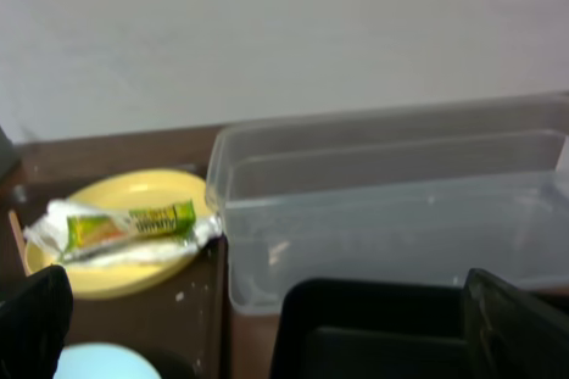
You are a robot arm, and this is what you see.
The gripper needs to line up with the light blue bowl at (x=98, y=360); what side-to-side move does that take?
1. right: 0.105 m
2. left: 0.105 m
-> 2. left: 0.105 m
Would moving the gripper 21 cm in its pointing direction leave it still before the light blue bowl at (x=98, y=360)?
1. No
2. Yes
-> 1. No
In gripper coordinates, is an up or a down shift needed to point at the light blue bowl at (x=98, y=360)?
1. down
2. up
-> 1. down
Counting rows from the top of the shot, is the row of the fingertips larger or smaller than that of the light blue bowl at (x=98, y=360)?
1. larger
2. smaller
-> 2. smaller
